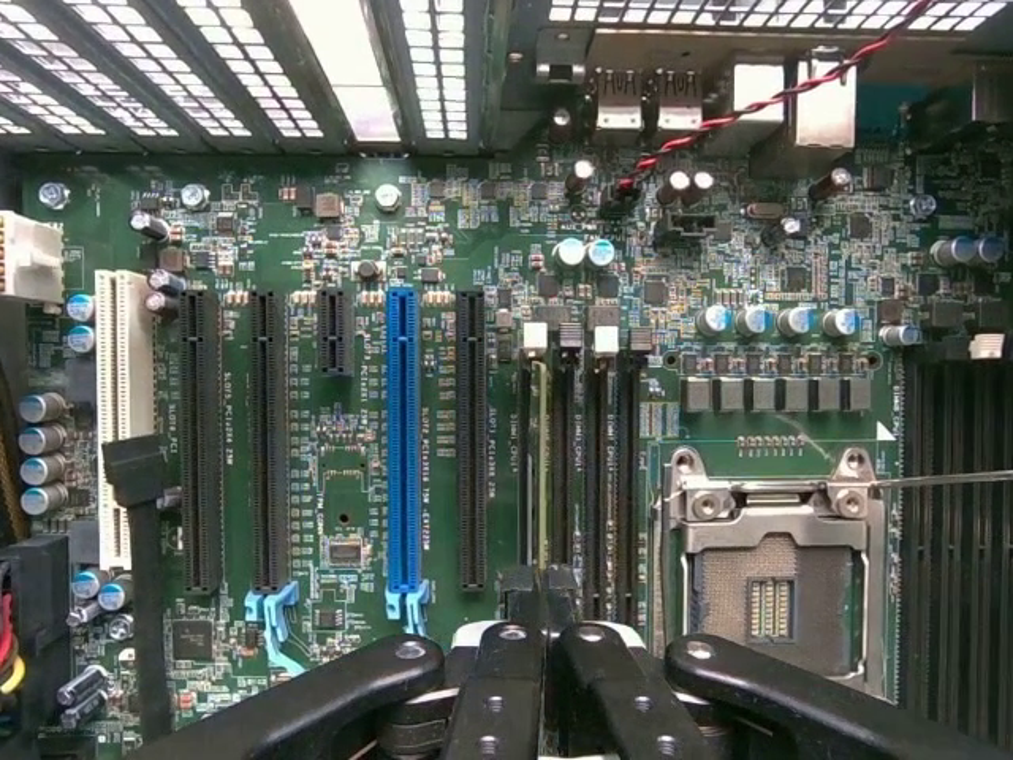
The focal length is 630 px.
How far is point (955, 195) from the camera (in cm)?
20.4
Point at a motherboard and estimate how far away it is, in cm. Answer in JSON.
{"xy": [420, 376], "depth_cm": 19.6}
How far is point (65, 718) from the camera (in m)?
0.183
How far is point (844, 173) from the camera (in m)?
0.189
